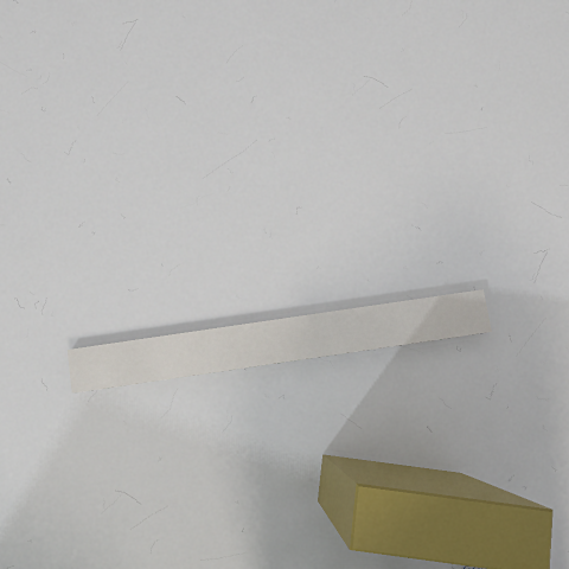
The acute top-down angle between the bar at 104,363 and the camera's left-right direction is 9 degrees.
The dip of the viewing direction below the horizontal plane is 81 degrees.
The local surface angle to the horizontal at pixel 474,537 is 0 degrees.
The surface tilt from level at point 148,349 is 0 degrees.
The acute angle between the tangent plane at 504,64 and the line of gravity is 90 degrees.
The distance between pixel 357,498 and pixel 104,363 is 141 millimetres.
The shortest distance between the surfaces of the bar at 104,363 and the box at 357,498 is 44 millimetres.
